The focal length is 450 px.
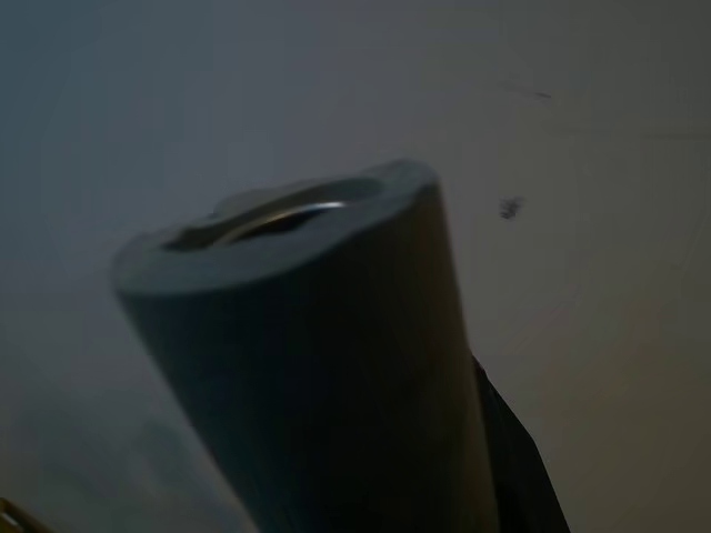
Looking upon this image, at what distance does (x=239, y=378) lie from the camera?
0.068 m

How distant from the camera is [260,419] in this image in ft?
0.216

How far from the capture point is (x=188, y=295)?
0.247 feet

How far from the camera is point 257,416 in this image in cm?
6.6
